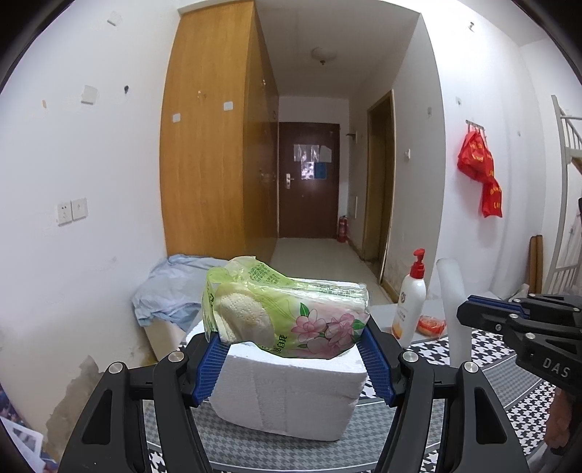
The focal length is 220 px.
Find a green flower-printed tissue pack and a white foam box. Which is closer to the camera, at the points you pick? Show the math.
Green flower-printed tissue pack: pixel (287, 313), depth ≈ 9.7 cm
White foam box: pixel (291, 393), depth ≈ 18.7 cm
Depths: 9.7 < 18.7
Closer: green flower-printed tissue pack
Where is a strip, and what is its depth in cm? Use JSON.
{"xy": [451, 309], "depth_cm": 13.8}
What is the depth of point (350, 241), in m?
3.624
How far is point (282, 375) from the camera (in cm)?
17.9
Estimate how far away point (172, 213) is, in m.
1.339
